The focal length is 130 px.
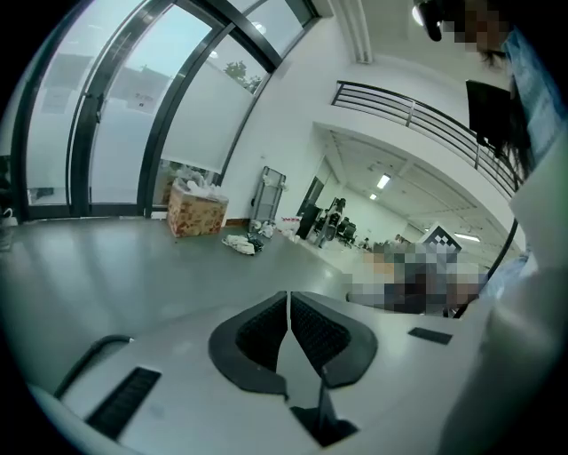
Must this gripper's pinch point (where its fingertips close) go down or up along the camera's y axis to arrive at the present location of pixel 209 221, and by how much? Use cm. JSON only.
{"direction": "up", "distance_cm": 13.4}

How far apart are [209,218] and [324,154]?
3421mm

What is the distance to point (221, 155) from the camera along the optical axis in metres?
1.613

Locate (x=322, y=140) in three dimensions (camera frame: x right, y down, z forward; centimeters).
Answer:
(90.3, -220.1, 295.9)

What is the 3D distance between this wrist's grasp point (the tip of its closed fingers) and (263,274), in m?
1.391

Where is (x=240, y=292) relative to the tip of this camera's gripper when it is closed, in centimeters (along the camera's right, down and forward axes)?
(-39.4, 49.3, 92.9)

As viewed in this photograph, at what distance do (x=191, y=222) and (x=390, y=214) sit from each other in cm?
755.7

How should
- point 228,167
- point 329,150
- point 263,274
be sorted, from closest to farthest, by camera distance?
point 263,274
point 228,167
point 329,150

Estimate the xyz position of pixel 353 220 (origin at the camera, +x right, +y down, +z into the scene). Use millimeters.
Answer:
(3415, -385, 6406)

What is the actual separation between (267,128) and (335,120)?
136.6 centimetres

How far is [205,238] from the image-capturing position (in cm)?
146.9

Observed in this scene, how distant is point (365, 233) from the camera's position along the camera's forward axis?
243.93 inches

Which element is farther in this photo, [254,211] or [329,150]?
[329,150]

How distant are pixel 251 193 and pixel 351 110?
238.1cm

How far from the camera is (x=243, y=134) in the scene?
158.9cm

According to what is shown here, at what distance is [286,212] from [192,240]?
89.43 inches

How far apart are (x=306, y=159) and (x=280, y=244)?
1.990 metres

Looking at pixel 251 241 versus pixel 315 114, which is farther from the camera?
pixel 315 114

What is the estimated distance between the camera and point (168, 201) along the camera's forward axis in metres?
1.361

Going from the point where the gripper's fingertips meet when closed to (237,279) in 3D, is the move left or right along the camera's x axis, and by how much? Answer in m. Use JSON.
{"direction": "left", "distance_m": 0.464}

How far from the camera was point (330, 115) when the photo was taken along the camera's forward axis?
2.039 meters

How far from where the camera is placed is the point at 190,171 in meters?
1.433

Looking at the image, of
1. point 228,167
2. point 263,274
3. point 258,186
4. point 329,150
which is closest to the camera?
point 263,274

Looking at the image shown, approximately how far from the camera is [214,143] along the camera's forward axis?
1439 millimetres

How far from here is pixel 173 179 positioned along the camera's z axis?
1.298 m

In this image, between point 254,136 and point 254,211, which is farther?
point 254,211

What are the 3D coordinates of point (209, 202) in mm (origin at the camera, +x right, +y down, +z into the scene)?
(-863, -292, 1356)
